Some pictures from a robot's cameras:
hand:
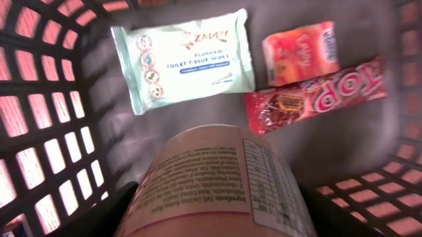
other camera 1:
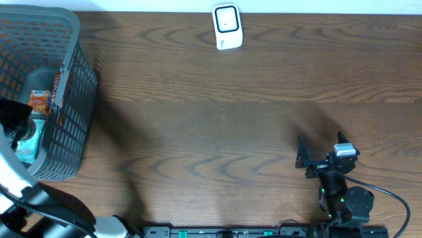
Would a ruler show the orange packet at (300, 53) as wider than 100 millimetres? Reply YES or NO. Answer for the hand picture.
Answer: NO
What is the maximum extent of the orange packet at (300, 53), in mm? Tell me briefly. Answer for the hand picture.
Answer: Estimated 74 millimetres.
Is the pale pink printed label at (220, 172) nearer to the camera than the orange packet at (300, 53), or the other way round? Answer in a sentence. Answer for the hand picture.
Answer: The pale pink printed label is the nearer one.
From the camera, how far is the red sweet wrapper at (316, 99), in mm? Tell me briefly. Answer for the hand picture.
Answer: Around 240 millimetres.
